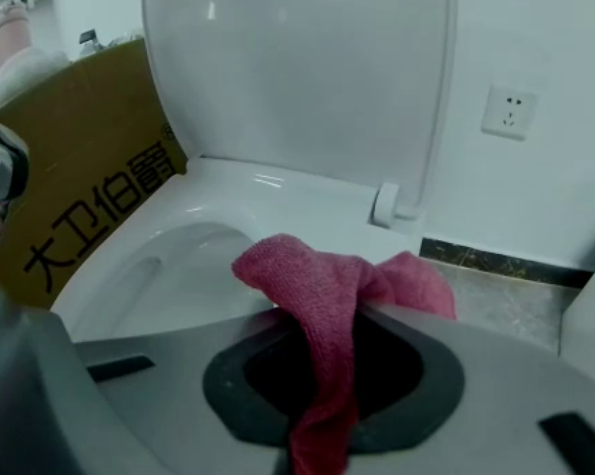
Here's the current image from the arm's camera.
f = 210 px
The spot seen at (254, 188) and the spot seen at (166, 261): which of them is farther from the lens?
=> the spot seen at (166, 261)
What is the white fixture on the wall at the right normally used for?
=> Plugging in electrical devices
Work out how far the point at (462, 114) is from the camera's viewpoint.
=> 251 mm
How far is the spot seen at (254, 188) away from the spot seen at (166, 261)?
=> 209 mm
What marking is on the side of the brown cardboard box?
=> Large black Chinese characters
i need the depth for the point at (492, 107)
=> 208 mm
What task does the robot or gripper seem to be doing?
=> It seems to be wiping down a toilet with a pink cloth.
